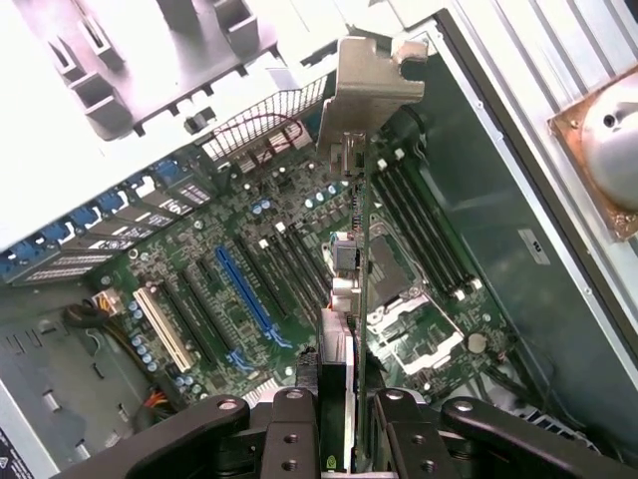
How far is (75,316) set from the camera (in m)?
0.302

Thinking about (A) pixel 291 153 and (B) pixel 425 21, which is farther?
(A) pixel 291 153

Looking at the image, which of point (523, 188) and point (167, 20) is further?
point (167, 20)

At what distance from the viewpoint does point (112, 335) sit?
35.8 cm

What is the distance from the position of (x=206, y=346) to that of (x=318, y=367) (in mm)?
268

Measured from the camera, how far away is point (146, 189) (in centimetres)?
26.7

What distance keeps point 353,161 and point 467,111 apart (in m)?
0.151

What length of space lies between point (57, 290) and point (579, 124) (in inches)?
21.02

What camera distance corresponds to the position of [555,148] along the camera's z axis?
431 mm

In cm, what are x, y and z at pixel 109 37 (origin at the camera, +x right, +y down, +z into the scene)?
(-20.7, -20.5, 38.5)

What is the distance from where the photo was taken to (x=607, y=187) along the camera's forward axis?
0.413m

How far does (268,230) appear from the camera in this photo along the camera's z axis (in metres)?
0.378

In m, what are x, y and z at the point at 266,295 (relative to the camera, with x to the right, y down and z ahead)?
(-0.049, 0.049, 0.375)

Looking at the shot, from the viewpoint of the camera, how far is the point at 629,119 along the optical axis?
0.384 m

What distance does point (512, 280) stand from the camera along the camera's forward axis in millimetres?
344

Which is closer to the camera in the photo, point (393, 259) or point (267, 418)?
point (267, 418)

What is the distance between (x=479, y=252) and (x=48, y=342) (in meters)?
0.364
